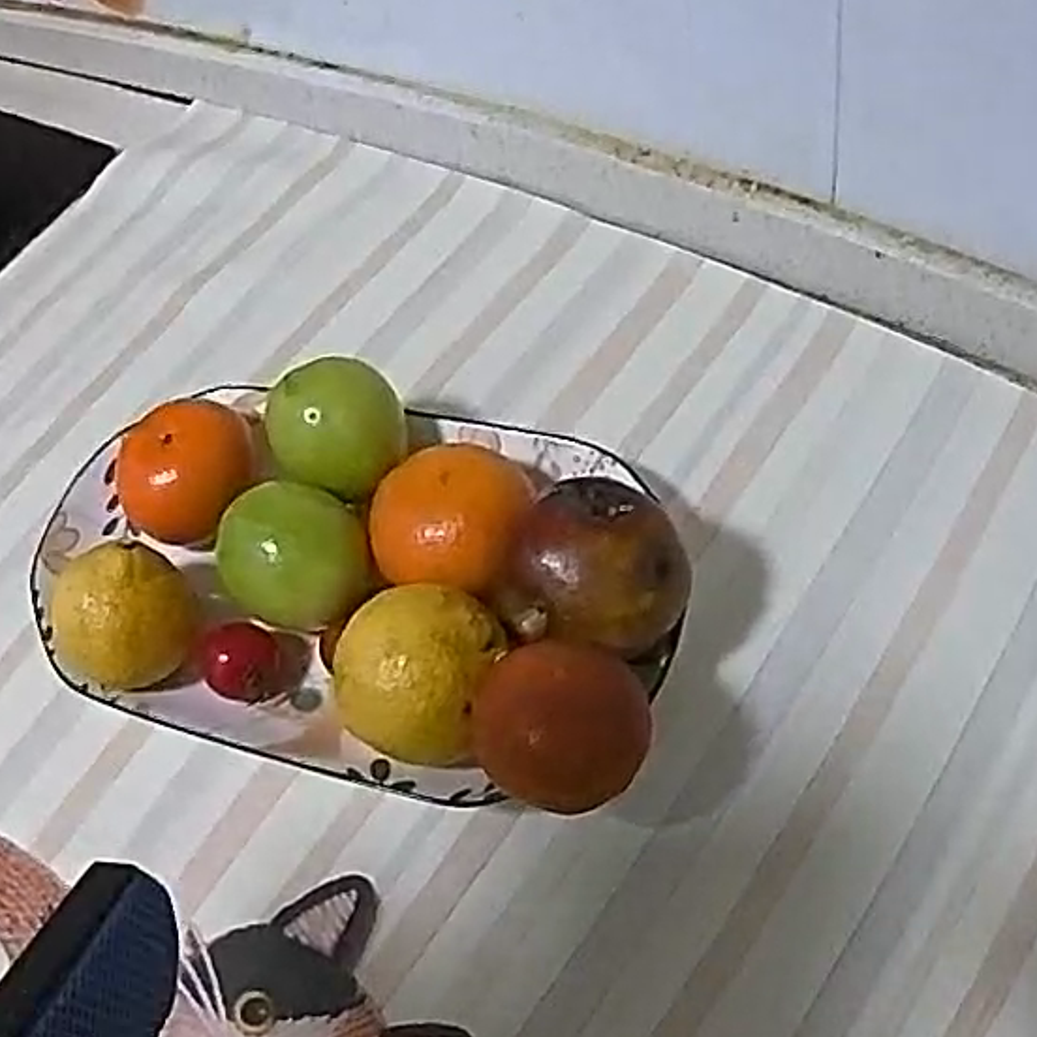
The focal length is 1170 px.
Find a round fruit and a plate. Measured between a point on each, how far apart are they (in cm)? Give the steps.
Round fruit: at (410, 662), depth: about 36.5 cm
Plate: at (295, 729), depth: about 41.1 cm
Offset across the image: about 6.0 cm
Depth offset = 41.1 - 36.5 = 4.6 cm
Straight-line distance = sqrt(offset across the image^2 + depth offset^2) = sqrt(6.0^2 + 4.6^2) = 7.6 cm
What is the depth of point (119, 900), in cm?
10.0
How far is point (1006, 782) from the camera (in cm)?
39.4
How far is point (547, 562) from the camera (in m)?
0.376
